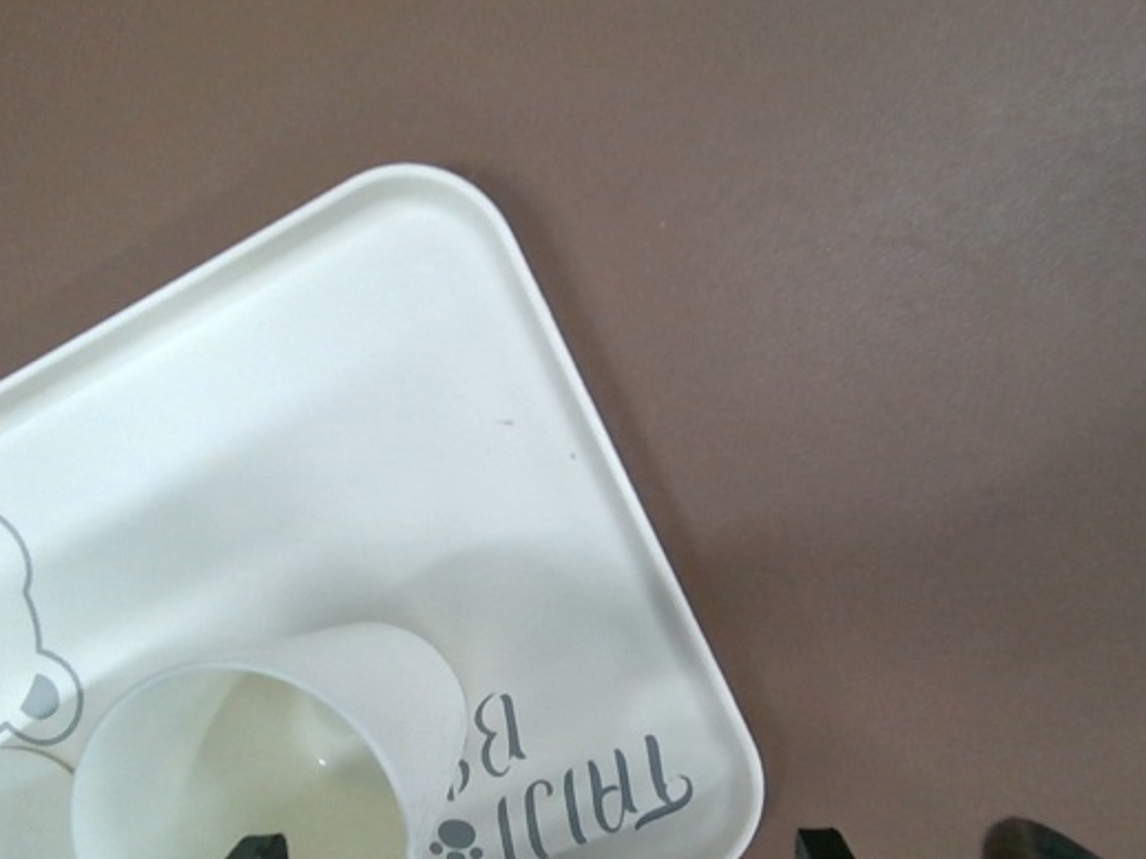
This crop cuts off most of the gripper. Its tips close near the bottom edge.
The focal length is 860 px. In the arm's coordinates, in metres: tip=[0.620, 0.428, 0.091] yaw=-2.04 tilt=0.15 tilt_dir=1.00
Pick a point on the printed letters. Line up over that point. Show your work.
Printed letters: pixel (582, 809)
Where the gripper would land: (603, 704)
Error right in the image ≈ -0.007 m
Error up in the image ≈ -0.033 m
Image right, in the arm's axes = (cos(yaw), sin(yaw)) = (cos(-2.04), sin(-2.04)) = (-0.452, -0.892)
Image up, in the arm's axes = (-sin(yaw), cos(yaw)) = (0.892, -0.452)
Move = error right * image right + error up * image up = -0.007 * (-0.452, -0.892) + (-0.033) * (0.892, -0.452) = (-0.026, 0.021) m
Target = tip + move = (0.620, 0.428) + (-0.026, 0.021) = (0.594, 0.449) m
Length of the move = sqrt((-0.026)^2 + 0.021^2) = 0.033 m
Lined up already (within 0.02 m)? 0.033 >= 0.02, so no
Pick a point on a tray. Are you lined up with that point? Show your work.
Tray: pixel (328, 397)
Where the gripper would land: (603, 704)
Error right in the image ≈ -0.081 m
Error up in the image ≈ 0.090 m
Image right, in the arm's axes = (cos(yaw), sin(yaw)) = (cos(-2.04), sin(-2.04)) = (-0.452, -0.892)
Image up, in the arm's axes = (-sin(yaw), cos(yaw)) = (0.892, -0.452)
Move = error right * image right + error up * image up = -0.081 * (-0.452, -0.892) + 0.090 * (0.892, -0.452) = (0.117, 0.032) m
Target = tip + move = (0.620, 0.428) + (0.117, 0.032) = (0.737, 0.460) m
Length of the move = sqrt(0.117^2 + 0.032^2) = 0.121 m
Lined up (within 0.02 m)? 0.121 >= 0.02, so no
